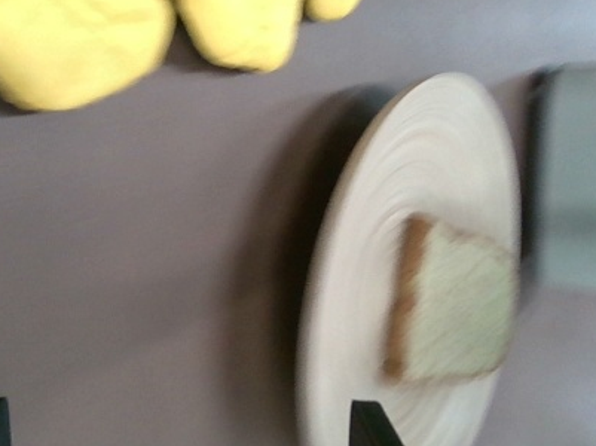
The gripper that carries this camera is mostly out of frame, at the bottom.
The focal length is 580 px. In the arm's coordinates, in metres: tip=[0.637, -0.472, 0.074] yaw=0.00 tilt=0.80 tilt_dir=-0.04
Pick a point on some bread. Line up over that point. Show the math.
Bread: pixel (457, 280)
Where the gripper would land: (49, 370)
Error right in the picture ≈ 0.284 m
Error up in the picture ≈ -0.010 m, ignoring height (the point only appears above the landing spot because of the viewpoint)
Picture right, in the arm's axes = (cos(yaw), sin(yaw)) = (cos(0.00), sin(0.00)) = (1.000, 0.000)
Picture up, in the arm's axes = (-sin(yaw), cos(yaw)) = (0.000, 1.000)
Move = error right · picture right + error up · picture up = 0.284 · (1.000, 0.000) + (-0.010) · (0.000, 1.000) = (0.284, -0.010) m
Goal = tip + move = (0.637, -0.472) + (0.284, -0.010) = (0.921, -0.482) m
Distance to move = √(0.284² + (-0.010)²) = 0.284 m
Lined up before the move (within 0.02 m)? 0.284 ≥ 0.02, so no
